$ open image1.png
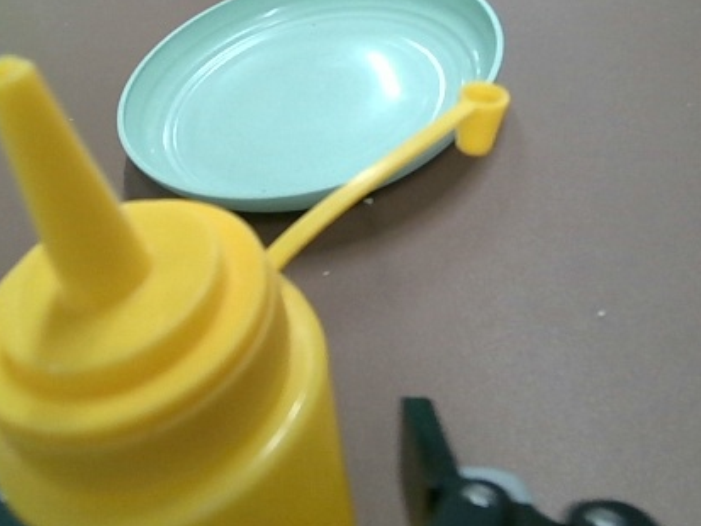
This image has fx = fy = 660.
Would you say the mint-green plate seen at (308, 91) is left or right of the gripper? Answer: right
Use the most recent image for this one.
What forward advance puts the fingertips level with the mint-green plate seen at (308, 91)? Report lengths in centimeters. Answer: 20.0
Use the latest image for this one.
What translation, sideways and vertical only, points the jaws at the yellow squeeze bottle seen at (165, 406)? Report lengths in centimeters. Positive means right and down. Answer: -0.6, -4.6
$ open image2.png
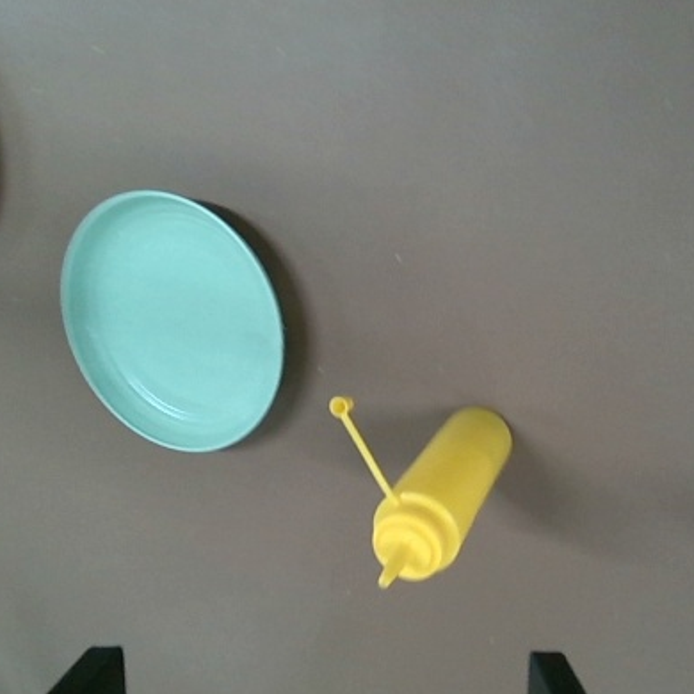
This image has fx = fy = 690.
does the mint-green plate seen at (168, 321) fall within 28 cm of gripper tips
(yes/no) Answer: No.
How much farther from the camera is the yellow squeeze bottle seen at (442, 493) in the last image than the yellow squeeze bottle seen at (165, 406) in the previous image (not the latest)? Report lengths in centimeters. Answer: 29.0
